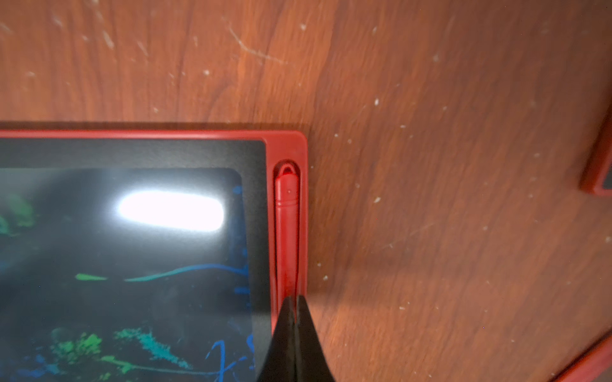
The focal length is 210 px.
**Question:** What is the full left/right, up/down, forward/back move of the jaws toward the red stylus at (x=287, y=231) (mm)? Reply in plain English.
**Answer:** Head 5 mm to the left, 36 mm up and 6 mm forward.

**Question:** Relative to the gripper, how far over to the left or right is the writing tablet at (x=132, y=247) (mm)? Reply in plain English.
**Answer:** Looks like 66 mm to the left.

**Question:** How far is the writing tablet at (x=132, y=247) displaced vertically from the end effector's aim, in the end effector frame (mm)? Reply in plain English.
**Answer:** Shift 30 mm up to line up.

